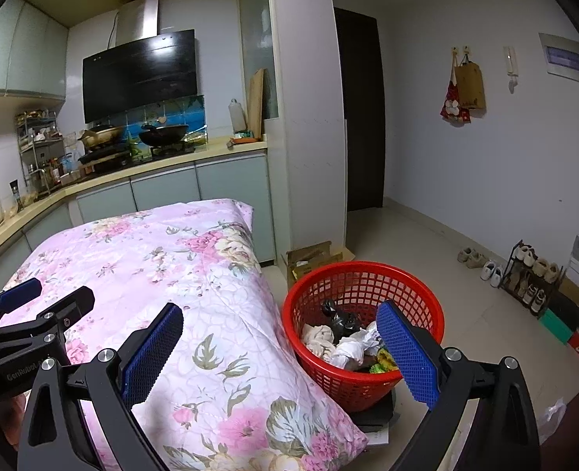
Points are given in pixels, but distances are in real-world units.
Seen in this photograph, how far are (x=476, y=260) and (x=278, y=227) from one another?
1.384m

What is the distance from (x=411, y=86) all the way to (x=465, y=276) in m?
1.612

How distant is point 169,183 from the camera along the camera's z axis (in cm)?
111.9

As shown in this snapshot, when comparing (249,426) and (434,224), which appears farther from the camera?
(434,224)

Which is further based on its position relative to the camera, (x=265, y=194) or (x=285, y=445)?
(x=265, y=194)

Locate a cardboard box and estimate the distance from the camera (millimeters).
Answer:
(312, 258), 1176 millimeters

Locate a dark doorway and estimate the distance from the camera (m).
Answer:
(361, 110), 1.962 m

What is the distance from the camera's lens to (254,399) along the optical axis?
0.164 meters

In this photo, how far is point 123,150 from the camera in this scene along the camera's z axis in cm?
116.2

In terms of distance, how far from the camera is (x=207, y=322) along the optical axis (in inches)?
9.51

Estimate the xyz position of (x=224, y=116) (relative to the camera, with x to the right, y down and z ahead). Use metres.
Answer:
(-0.464, -0.867, 1.567)

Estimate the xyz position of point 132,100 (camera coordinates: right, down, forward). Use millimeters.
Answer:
(-1042, -918, 1180)

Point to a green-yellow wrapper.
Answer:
[383,362]

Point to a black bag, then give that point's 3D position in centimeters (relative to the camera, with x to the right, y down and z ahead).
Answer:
(338, 315), at (7.5, 12.0, 34.3)

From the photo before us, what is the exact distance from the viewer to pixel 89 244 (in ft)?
1.436

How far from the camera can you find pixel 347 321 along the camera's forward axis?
334mm

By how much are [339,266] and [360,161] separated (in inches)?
81.40

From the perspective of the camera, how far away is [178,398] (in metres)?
0.158

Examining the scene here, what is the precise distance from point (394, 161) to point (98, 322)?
2508mm

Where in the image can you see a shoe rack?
(529,278)

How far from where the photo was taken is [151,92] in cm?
120.8

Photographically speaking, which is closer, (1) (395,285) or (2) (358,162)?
(1) (395,285)

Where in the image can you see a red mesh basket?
(364, 291)
